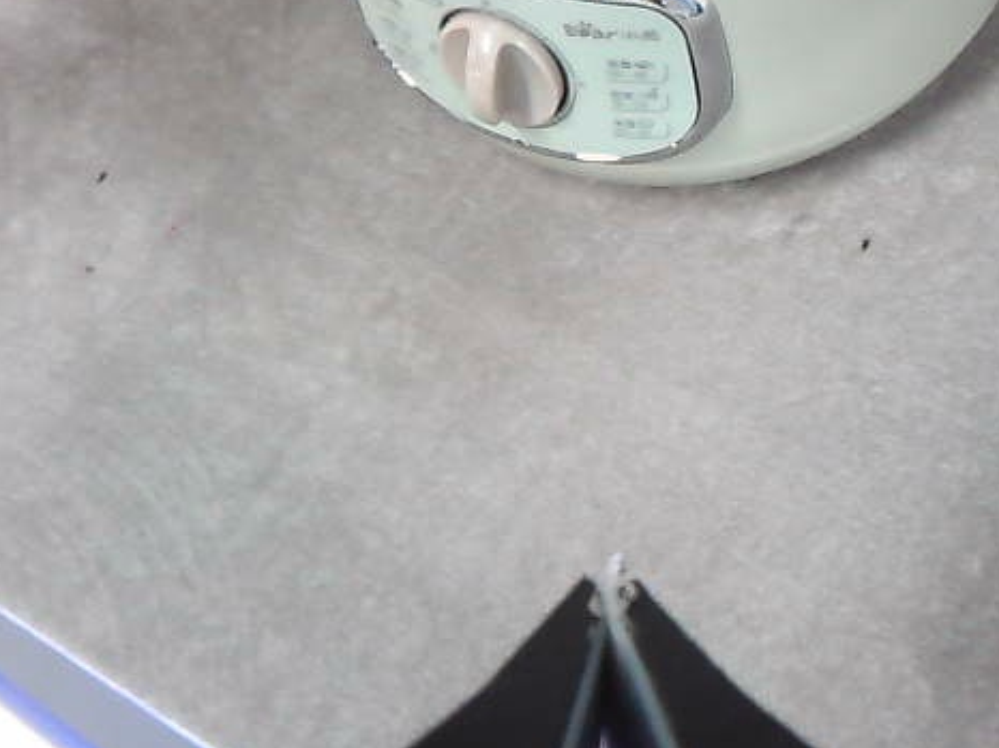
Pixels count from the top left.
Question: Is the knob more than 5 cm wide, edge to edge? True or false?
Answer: False.

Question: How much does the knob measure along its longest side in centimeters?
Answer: 3.9 cm.

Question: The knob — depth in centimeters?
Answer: 27.3 cm.

